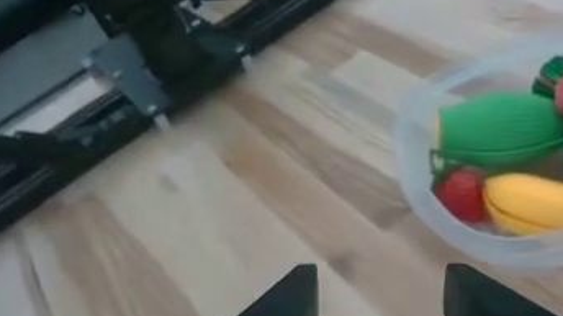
- fingers to the red strawberry forward along the gripper's axis: 8 inches
- fingers to the produce located at (535, 205) forward along the gripper's axis: 7 inches
- L/R offset from the fingertips to the produce located at (535, 205): right 4 inches
- the red strawberry lateral side relative to the gripper: right
